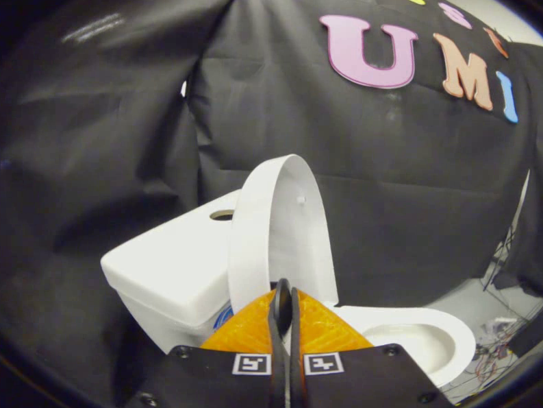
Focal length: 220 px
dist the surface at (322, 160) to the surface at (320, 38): 43 centimeters
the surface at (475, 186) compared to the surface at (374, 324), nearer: the surface at (374, 324)
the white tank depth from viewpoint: 16 centimeters
